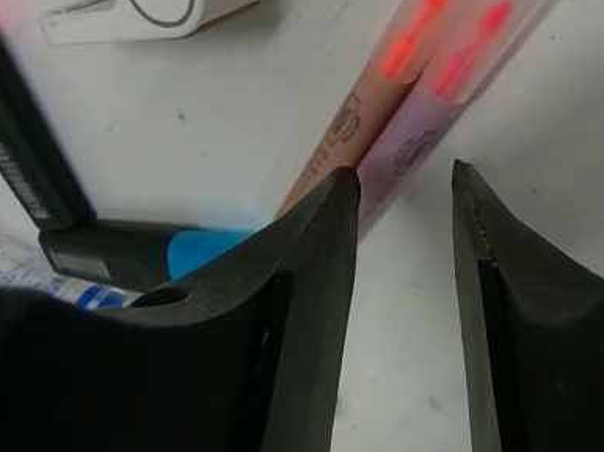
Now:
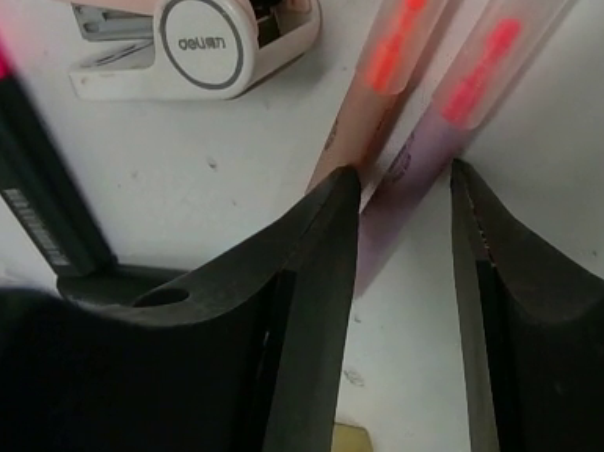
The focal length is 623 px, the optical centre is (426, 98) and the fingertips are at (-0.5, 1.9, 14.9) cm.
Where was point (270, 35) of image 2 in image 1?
out of view
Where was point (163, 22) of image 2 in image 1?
out of view
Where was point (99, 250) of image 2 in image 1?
[79, 204]
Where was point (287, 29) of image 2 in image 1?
out of view
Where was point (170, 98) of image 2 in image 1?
[131, 38]
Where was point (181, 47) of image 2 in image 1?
out of view
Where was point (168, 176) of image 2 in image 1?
[140, 127]
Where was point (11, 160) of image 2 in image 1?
out of view
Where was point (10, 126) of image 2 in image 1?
out of view
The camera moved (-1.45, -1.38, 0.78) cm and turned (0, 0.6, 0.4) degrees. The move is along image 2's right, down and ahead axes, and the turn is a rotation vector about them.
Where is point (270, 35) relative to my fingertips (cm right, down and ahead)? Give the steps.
Match in image 1: out of view, so can't triangulate
Estimated depth ≈ 13.2 cm
Right of the camera = (x − centre x) × depth / focal length = (270 − 426) × 13.2 / 623 = -3.3 cm
Down from the camera = (y − centre y) × depth / focal length = (35 − 98) × 13.2 / 623 = -1.3 cm
From the fingertips = (right, down, depth) − fingertips = (-3.3, -1.3, 13.2) − (-0.5, 1.9, 14.9) = (-2.8, -3.2, -1.7) cm
Is that point where the fingertips would close? no
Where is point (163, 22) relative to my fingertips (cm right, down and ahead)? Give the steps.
Match in image 1: out of view, so can't triangulate
Estimated depth ≈ 13.0 cm
Right of the camera = (x − centre x) × depth / focal length = (163 − 426) × 13.0 / 623 = -5.5 cm
Down from the camera = (y − centre y) × depth / focal length = (22 − 98) × 13.0 / 623 = -1.6 cm
From the fingertips = (right, down, depth) − fingertips = (-5.5, -1.6, 13.0) − (-0.5, 1.9, 14.9) = (-5.0, -3.5, -1.9) cm
Is that point where the fingertips would close? no
